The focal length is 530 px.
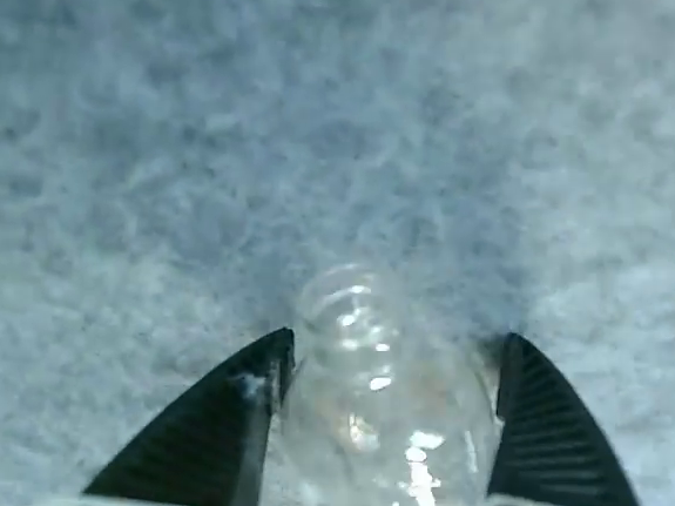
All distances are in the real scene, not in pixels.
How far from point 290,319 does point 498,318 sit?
0.046 metres

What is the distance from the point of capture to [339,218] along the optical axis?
0.107 m

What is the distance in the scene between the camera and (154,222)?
11.3 cm

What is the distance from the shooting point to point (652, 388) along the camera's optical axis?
0.392ft

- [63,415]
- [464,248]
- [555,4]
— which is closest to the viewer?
[555,4]

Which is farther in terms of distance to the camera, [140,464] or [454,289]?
[454,289]

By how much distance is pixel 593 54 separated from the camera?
86mm

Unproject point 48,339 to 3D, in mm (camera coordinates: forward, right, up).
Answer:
(134, -72, -22)

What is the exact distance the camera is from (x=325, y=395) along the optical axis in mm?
122

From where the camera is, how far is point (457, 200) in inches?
4.00

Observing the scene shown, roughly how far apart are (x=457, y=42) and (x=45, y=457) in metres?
0.159

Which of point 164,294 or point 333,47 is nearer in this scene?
point 333,47

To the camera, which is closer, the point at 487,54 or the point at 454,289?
the point at 487,54

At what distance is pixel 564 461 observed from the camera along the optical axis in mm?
85

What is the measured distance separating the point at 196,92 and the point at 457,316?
7.0cm

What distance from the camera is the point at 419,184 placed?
0.331 ft

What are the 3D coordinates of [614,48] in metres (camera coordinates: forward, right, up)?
(0.085, 0.045, 0.033)

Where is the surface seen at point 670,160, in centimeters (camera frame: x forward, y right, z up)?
(9.3, 5.9, 1.6)

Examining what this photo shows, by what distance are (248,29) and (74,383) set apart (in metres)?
0.103

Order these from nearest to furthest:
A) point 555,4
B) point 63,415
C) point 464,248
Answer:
1. point 555,4
2. point 464,248
3. point 63,415

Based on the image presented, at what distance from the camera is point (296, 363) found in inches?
4.73

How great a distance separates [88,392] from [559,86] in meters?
0.133

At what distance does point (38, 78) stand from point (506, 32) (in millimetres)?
85
